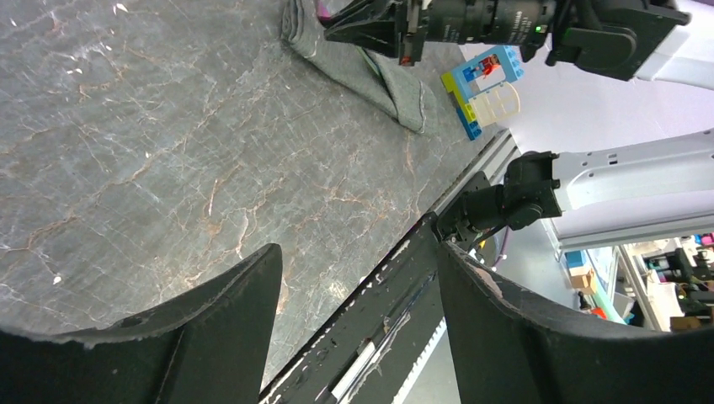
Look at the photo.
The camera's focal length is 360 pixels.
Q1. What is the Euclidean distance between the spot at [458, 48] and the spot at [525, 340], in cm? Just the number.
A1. 75.0

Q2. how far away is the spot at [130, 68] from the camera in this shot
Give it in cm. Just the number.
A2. 29.1

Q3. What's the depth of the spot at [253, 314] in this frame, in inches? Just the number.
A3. 4.2

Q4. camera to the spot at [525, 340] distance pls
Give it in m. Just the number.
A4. 0.068

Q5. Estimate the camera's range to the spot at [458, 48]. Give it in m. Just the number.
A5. 0.720

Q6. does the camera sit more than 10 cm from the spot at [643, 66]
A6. yes

